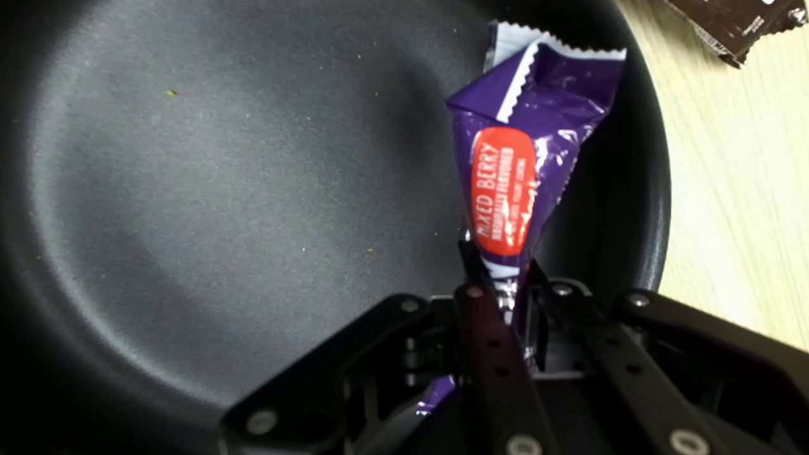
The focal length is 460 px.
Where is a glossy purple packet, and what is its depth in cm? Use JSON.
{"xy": [529, 111], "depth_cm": 13.1}
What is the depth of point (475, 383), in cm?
8.5
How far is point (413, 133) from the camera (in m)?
0.203
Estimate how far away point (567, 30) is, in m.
0.154
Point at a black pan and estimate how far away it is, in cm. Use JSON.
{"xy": [206, 200], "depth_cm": 20.4}
